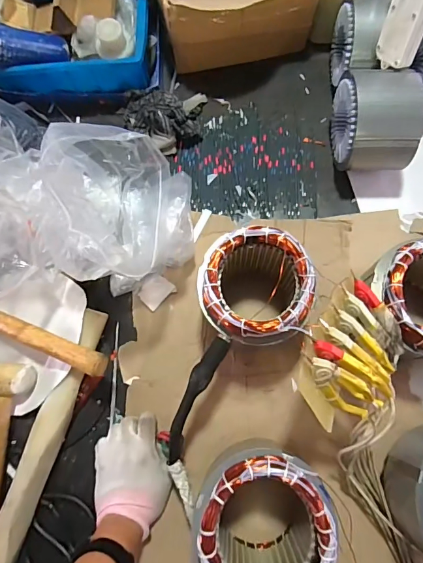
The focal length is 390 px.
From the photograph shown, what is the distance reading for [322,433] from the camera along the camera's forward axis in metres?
0.577

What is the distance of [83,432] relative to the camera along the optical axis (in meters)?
0.605

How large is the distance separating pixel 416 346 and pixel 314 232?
0.853ft

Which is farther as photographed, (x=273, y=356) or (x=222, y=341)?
(x=273, y=356)

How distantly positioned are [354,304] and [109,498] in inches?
16.12

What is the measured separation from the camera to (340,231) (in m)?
0.649

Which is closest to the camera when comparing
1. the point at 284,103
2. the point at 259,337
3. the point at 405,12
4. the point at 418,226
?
the point at 259,337

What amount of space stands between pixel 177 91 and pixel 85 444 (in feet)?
2.134

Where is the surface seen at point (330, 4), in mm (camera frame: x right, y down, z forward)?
(222, -516, 675)

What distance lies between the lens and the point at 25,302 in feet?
2.062

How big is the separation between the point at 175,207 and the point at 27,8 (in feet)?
1.778

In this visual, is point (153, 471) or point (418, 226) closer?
point (153, 471)

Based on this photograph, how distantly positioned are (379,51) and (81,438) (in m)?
0.757

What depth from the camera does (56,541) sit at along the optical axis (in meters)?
0.572

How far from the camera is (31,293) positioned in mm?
630

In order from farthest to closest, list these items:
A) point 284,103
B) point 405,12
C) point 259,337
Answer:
point 284,103 > point 405,12 > point 259,337

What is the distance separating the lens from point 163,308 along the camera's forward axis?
25.16 inches

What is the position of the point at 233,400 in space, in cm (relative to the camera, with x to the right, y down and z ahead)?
(3.4, 17.8, 59.7)

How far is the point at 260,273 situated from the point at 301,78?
43.6 cm

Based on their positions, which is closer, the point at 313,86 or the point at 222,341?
the point at 222,341

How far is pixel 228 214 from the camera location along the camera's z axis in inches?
26.80

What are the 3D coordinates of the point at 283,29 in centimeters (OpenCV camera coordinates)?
(13.8, -48.3, 70.3)

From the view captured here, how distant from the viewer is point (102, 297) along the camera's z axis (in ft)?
2.119
